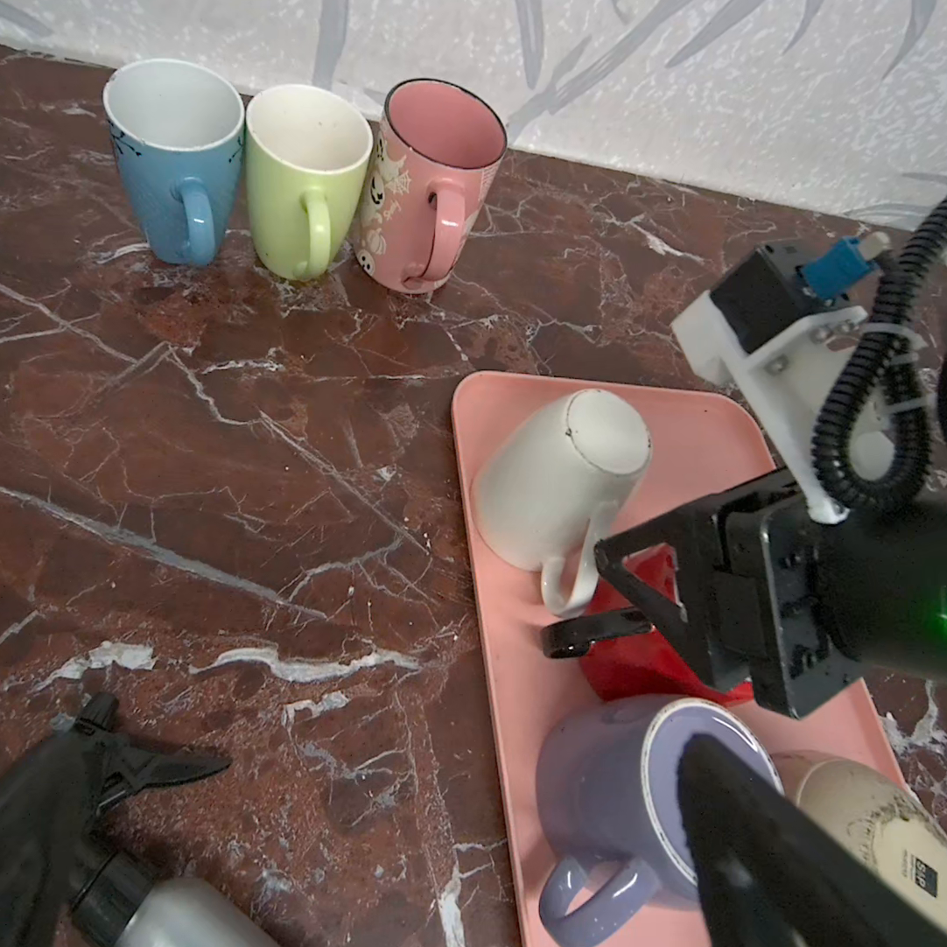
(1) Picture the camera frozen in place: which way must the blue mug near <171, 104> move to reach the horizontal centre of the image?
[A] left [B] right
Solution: [B]
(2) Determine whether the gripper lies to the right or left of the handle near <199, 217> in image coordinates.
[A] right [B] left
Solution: [A]
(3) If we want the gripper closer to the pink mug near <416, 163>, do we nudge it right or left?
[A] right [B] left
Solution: [A]
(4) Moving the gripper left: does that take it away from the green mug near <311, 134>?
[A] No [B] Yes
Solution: [A]
